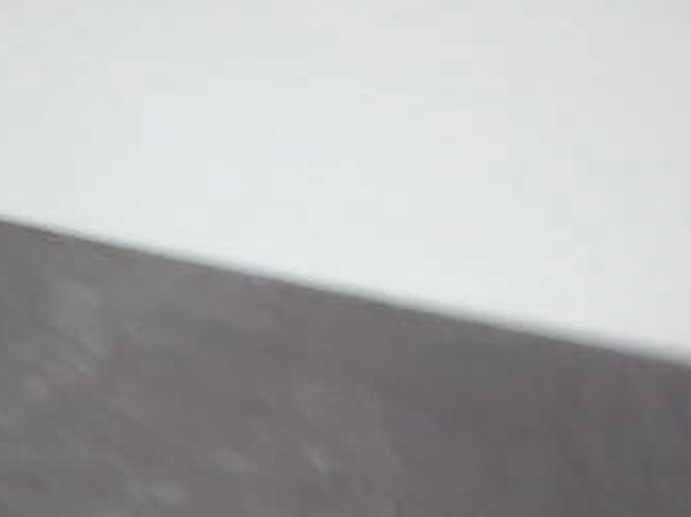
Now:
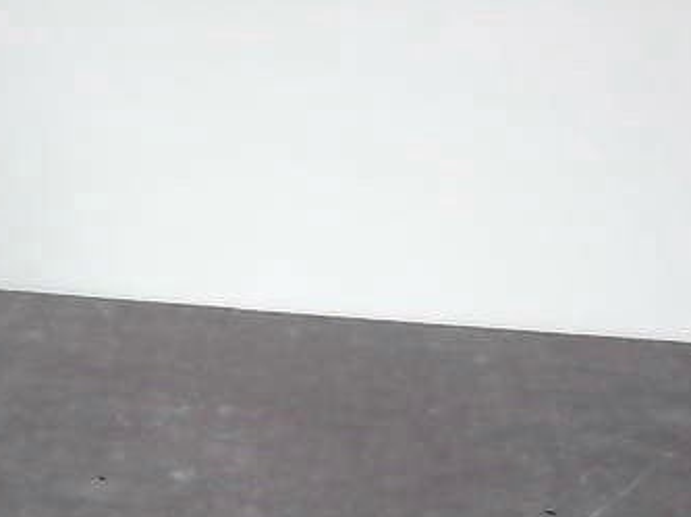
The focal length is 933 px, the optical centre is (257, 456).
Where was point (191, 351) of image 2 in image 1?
[342, 336]
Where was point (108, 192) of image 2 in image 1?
[281, 166]
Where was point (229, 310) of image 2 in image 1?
[384, 297]
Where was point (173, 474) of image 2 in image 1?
[313, 458]
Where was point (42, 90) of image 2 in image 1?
[231, 59]
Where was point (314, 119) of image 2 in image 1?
[501, 112]
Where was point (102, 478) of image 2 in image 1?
[244, 453]
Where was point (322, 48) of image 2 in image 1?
[521, 40]
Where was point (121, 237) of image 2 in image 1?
[287, 213]
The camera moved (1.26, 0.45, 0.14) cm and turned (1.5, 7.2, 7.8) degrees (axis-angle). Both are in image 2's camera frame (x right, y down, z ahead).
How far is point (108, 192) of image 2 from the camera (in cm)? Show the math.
Match in image 1: (281, 166)
Lens distortion: small
Corrected for the turn = (281, 166) rotated by (-1.5, -7.2, -7.8) degrees = (126, 198)
Shift in x = 126 − 108 = 18 px
Pixels from centre = 126 − 257 = -131 px
Depth = (focal length × move right − pixels from centre × move ahead) ÷ shift = (933 × 1.26 − (-131) × 0.14) ÷ 18 = (1175.58 − (-18.34)) ÷ 18 = 1193.92 ÷ 18 = 66.3 cm
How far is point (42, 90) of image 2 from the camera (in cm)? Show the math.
Match in image 1: (231, 59)
Lens distortion: small
Corrected for the turn = (231, 59) rotated by (-1.5, -7.2, -7.8) degrees = (61, 97)
Shift in x = 61 − 42 = 19 px
Pixels from centre = 61 − 257 = -196 px
Depth = (focal length × move right − pixels from centre × move ahead) ÷ shift = (933 × 1.26 − (-196) × 0.14) ÷ 19 = (1175.58 − (-27.44)) ÷ 19 = 1203.02 ÷ 19 = 63.3 cm
